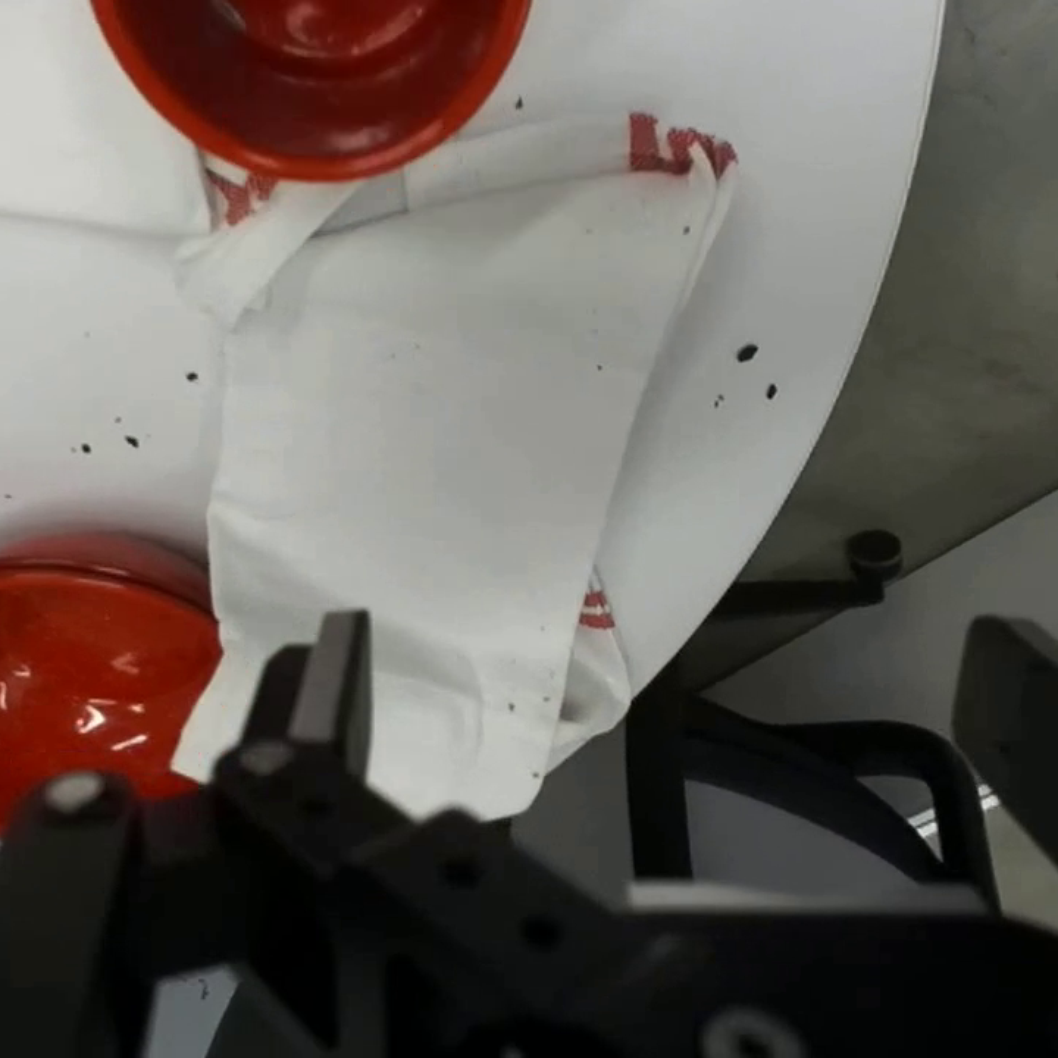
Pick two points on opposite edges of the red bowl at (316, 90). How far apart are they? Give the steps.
True span ≈ 8.0 cm
Edge pixels: (140, 90), (491, 90)
Span in the image = 491 - 140 = 351 px
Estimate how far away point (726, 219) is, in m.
0.344
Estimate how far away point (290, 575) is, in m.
0.420
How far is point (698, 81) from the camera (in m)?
0.320
